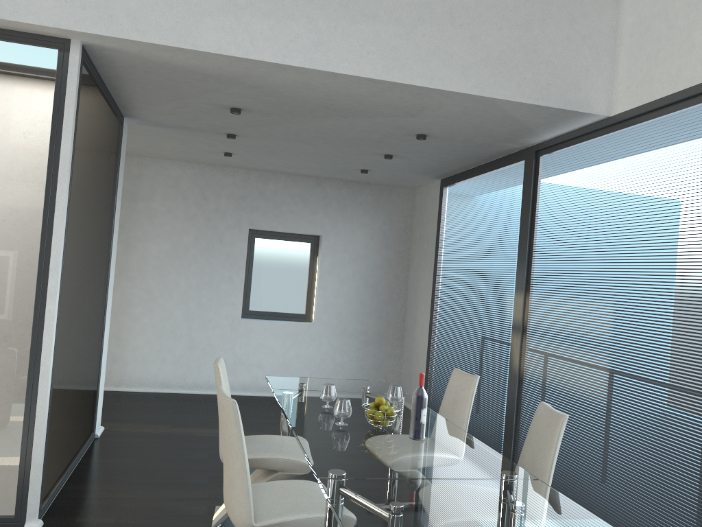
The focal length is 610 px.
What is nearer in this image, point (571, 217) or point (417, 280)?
point (571, 217)

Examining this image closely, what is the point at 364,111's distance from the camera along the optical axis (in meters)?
4.35

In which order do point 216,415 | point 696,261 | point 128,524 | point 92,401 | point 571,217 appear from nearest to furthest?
point 696,261, point 128,524, point 571,217, point 92,401, point 216,415

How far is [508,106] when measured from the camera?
13.0 feet

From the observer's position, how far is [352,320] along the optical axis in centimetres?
760

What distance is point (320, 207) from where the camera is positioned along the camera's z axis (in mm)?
7506

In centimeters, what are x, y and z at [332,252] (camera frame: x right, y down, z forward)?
(-23, -14, 754)

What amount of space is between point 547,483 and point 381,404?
88 cm

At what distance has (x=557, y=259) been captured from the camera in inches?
177

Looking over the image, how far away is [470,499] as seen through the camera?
7.29 ft

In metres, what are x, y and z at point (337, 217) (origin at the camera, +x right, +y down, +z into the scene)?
(-0.17, -0.57, 7.55)

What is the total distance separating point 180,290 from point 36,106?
3970mm

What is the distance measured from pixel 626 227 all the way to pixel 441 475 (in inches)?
85.2

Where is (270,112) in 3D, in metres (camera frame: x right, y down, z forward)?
(-0.61, -1.14, 4.58)

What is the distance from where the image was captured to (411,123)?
4.57 metres

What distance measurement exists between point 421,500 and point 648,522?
191 cm

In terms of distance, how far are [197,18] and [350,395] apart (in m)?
2.47

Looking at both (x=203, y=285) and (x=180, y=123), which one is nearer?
(x=180, y=123)

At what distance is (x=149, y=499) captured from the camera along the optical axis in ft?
12.6

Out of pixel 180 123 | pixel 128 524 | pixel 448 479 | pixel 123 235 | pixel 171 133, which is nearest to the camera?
pixel 448 479

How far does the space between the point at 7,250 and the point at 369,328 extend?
4896 millimetres

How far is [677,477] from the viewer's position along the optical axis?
10.4 feet

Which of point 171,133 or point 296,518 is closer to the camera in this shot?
point 296,518
